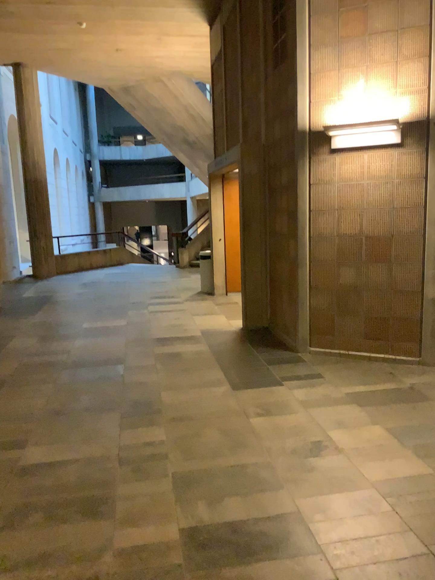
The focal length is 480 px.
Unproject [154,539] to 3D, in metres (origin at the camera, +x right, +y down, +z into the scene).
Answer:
(-0.28, 1.16, 2.19)

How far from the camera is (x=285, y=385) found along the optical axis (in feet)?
13.2

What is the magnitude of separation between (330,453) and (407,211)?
2.44 metres

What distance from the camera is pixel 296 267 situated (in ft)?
15.9

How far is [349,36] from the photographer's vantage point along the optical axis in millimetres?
4297

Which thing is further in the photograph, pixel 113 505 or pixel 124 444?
pixel 124 444

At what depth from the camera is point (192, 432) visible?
321 cm

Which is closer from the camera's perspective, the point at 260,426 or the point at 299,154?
the point at 260,426

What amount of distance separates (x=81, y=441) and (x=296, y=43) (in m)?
3.85

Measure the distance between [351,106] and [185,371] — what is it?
2845 mm

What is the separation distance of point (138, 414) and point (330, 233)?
250 cm

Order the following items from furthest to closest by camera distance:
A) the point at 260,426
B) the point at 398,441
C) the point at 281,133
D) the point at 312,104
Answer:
the point at 281,133 → the point at 312,104 → the point at 260,426 → the point at 398,441

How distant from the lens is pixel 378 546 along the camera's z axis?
2.11 metres

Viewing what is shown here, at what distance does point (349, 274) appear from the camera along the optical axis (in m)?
4.65

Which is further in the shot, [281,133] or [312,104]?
[281,133]

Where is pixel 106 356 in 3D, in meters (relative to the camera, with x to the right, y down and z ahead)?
(-1.12, 0.74, 4.91)

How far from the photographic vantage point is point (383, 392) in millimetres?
3793

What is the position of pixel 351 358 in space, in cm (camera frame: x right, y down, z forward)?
(129, 71, 462)

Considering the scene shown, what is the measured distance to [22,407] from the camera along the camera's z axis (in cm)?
370

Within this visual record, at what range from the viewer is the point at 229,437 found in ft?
10.3

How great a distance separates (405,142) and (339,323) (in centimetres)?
178

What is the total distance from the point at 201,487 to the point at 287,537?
569 millimetres

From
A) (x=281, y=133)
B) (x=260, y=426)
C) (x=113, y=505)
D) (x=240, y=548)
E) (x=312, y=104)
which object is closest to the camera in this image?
(x=240, y=548)
